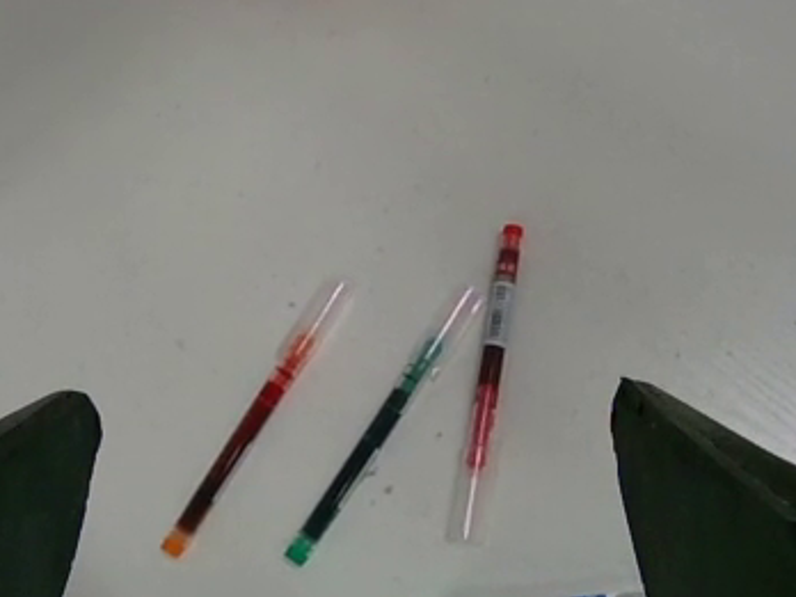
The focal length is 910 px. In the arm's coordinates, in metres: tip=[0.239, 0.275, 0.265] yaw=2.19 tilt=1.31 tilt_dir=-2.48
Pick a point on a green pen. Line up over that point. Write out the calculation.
Green pen: at (380, 431)
Going straight down, the gripper lands at: (483, 582)
Gap right in the picture ≈ -0.039 m
Gap up in the picture ≈ 0.064 m
Picture right, in the arm's axes = (cos(yaw), sin(yaw)) = (cos(2.19), sin(2.19)) = (-0.580, 0.814)
Picture up, in the arm's axes = (-sin(yaw), cos(yaw)) = (-0.814, -0.580)
Move = gap right · picture right + gap up · picture up = -0.039 · (-0.580, 0.814) + 0.064 · (-0.814, -0.580) = (-0.029, -0.069) m
Goal = tip + move = (0.239, 0.275) + (-0.029, -0.069) = (0.210, 0.206) m
Length of the move = √((-0.029)² + (-0.069)²) = 0.075 m
Already lined up (within 0.02 m)? 0.075 ≥ 0.02, so no
